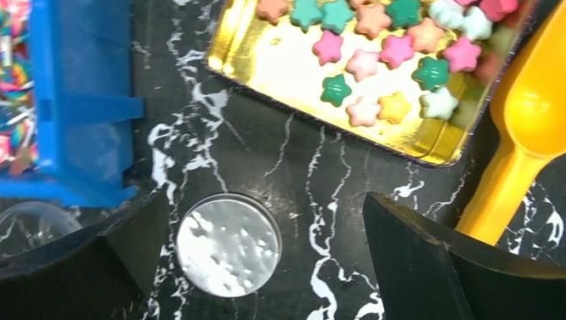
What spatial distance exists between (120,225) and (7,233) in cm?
28.8

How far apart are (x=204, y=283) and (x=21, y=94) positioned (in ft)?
0.639

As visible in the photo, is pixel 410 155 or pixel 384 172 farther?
pixel 384 172

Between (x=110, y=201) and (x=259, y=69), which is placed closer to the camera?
(x=110, y=201)

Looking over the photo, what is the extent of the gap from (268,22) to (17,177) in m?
0.211

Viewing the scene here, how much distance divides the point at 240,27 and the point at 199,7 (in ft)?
0.121

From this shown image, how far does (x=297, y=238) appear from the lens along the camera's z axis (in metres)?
0.298

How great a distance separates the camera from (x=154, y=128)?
290mm

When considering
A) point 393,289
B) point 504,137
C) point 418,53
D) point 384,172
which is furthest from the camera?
point 384,172

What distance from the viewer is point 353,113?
0.872 ft

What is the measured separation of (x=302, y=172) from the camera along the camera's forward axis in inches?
11.41

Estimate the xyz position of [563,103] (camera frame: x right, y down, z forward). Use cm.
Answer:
(18.6, -3.7, 24.9)

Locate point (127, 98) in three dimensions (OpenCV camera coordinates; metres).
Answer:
(-0.110, -0.044, 0.257)

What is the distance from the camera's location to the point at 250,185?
294mm

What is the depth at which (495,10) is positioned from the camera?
23.9 centimetres

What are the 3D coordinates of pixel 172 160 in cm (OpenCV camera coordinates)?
(-8.9, 0.1, 29.4)

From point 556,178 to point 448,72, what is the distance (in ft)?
0.390

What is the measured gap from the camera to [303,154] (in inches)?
11.32

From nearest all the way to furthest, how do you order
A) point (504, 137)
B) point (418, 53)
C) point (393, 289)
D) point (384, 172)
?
1. point (393, 289)
2. point (504, 137)
3. point (418, 53)
4. point (384, 172)

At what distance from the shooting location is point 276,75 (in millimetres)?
275

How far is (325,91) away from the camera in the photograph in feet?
0.872

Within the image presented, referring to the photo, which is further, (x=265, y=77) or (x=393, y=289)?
(x=265, y=77)

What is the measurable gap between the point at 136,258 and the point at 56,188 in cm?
16.9
